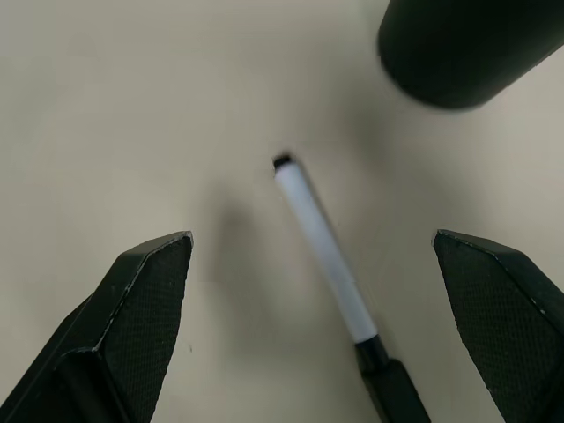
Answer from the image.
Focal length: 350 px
(1) So which is further, point (310,193) or point (470,259)?
Solution: Point (310,193)
(2) Please tell me the depth of point (241,159) as seen from the camera. Report lengths in meters.
Solution: Roughly 0.137 m
(3) i need the depth for point (358,331)
Report lengths in meters.
Solution: Roughly 0.123 m
(4) Is point (525,302) farther from the camera than point (362,325)?
Solution: No
(5) For this image, determine the depth of point (138,281). Report lengths in meters.
Solution: Roughly 0.068 m
(6) How long would a straight line from point (241,159) to point (525,302) be? Report lengths in meters.
Solution: Roughly 0.103 m
